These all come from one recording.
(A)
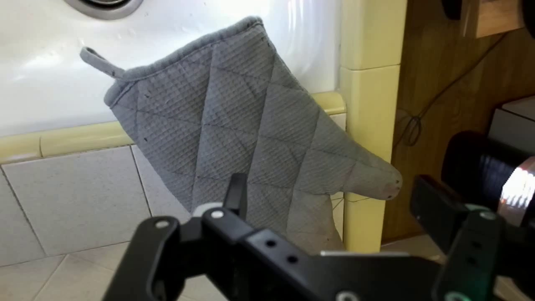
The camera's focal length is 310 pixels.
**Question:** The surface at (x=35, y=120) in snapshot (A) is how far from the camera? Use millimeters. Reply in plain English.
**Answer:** The surface at (x=35, y=120) in snapshot (A) sits about 283 mm away.

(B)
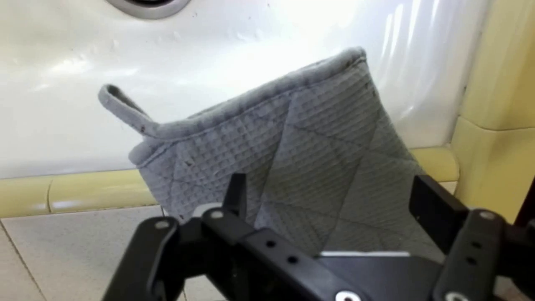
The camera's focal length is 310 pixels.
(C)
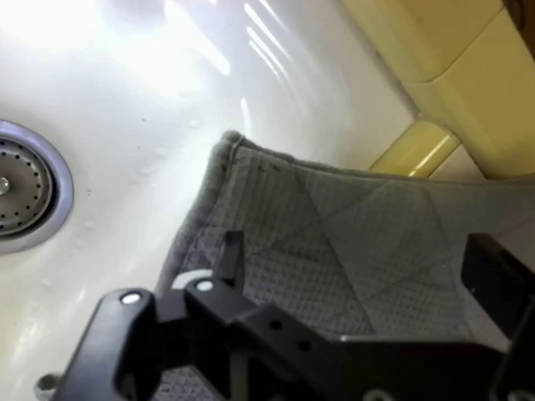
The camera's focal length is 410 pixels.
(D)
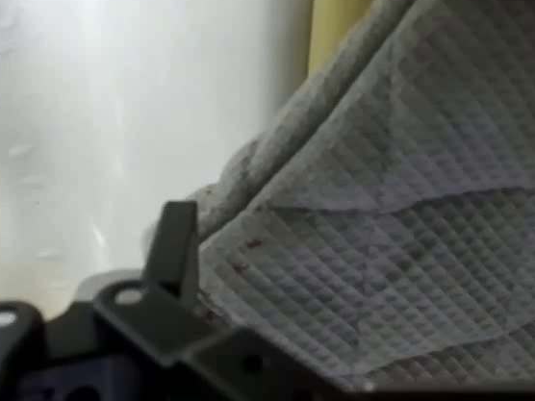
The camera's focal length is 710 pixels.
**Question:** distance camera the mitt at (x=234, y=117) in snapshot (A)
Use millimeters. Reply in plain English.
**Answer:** Close to 255 mm.

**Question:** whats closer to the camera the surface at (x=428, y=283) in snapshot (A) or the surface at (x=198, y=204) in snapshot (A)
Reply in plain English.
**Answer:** The surface at (x=428, y=283) in snapshot (A) is closer.

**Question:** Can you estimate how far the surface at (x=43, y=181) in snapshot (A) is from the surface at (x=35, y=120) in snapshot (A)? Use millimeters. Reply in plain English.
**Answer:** roughly 57 mm

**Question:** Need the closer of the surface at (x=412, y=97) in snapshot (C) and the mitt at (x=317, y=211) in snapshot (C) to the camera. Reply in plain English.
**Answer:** The mitt at (x=317, y=211) in snapshot (C), I think.

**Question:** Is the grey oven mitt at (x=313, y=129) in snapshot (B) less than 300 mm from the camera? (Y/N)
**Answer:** Y

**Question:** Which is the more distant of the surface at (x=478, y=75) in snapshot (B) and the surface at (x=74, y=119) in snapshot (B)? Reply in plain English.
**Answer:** the surface at (x=74, y=119) in snapshot (B)

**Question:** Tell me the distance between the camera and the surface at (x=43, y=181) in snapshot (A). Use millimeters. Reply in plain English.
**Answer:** About 279 mm.

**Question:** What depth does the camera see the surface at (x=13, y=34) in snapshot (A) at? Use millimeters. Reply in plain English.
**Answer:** Roughly 371 mm from the viewpoint.

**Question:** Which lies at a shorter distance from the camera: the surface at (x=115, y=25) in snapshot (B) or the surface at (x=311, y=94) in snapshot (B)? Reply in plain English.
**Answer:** The surface at (x=311, y=94) in snapshot (B), I think.

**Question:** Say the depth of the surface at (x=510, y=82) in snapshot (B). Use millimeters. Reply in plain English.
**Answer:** It's roughly 182 mm from the lens.

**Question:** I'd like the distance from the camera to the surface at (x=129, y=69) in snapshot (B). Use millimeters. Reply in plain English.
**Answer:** Its depth is about 330 mm.

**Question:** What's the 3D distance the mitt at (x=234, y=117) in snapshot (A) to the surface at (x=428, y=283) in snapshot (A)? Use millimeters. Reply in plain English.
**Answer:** Around 197 mm, point to point.

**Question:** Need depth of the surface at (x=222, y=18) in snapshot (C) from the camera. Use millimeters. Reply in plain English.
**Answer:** Somewhere near 315 mm.

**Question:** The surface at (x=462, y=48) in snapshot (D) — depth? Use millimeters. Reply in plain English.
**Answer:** Maybe 148 mm.

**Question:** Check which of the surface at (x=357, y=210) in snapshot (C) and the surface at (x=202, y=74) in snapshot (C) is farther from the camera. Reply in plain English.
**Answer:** The surface at (x=202, y=74) in snapshot (C) is deeper.

